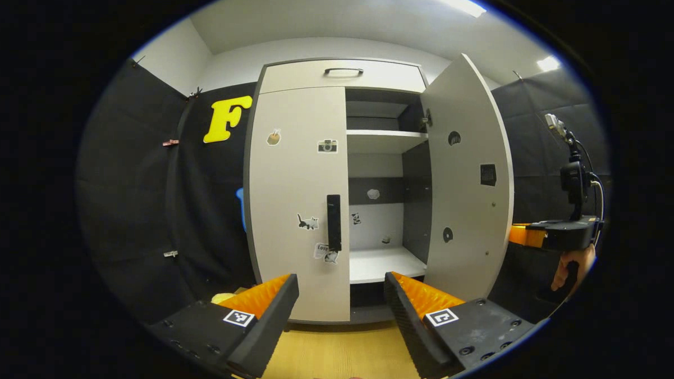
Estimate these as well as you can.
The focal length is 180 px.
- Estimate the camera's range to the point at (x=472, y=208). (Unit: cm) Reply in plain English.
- From the viewpoint of this photo, the point at (x=472, y=208) is 27.3 cm away.
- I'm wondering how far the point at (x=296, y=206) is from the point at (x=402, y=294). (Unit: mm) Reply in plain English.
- The point at (x=296, y=206) lies at a distance from the point at (x=402, y=294) of about 367 mm.
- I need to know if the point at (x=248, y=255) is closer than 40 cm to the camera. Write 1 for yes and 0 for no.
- 0
